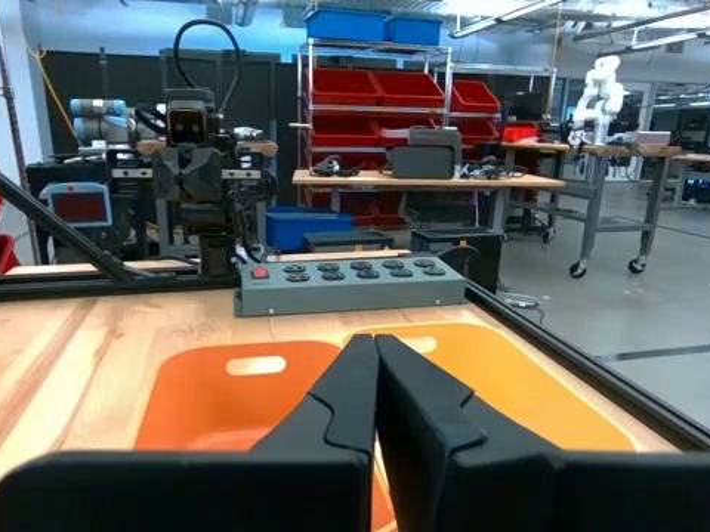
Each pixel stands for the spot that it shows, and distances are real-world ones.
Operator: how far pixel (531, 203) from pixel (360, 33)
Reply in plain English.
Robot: 2.1 meters or so.
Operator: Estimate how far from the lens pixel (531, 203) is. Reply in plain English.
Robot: It's roughly 4.2 meters from the lens.
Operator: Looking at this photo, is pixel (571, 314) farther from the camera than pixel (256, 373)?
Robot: Yes
